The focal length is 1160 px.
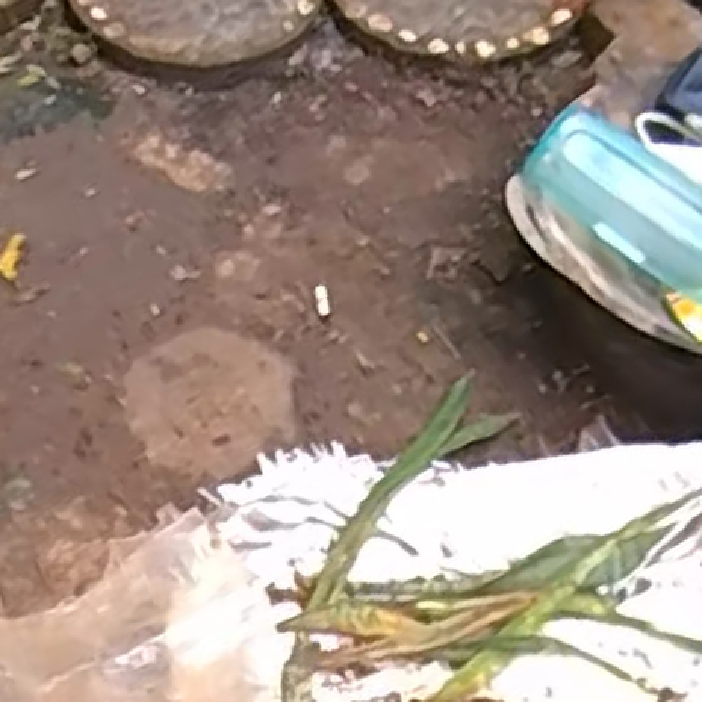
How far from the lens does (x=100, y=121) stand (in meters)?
1.020

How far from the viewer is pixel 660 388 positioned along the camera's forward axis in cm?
89.3

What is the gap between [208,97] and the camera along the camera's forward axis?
1052mm

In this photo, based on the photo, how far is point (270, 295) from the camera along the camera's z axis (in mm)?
943

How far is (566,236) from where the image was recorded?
89.4cm

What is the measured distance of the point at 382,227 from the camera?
0.993 m

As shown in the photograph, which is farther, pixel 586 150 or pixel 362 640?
pixel 586 150

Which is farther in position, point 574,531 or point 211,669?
point 574,531

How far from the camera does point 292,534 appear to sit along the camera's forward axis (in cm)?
80.2

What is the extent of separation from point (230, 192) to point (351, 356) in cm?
19.7

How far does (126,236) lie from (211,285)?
0.084 m

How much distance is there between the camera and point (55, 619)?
725mm

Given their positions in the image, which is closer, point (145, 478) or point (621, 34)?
point (145, 478)

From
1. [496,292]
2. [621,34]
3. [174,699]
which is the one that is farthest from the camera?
[621,34]

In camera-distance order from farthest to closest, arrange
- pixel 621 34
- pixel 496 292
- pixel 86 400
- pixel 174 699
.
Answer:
1. pixel 621 34
2. pixel 496 292
3. pixel 86 400
4. pixel 174 699

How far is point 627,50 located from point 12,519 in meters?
0.664

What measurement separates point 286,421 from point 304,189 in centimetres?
23.5

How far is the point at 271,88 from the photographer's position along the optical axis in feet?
3.484

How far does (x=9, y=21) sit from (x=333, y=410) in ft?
1.632

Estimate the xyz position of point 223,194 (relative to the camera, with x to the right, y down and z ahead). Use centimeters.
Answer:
(-11.1, -13.6, 100.0)

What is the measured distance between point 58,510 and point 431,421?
27.7 centimetres

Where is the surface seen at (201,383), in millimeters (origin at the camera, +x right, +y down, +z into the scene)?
(-114, 25, 881)

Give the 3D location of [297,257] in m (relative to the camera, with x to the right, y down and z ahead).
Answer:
(-0.046, -0.078, 0.971)
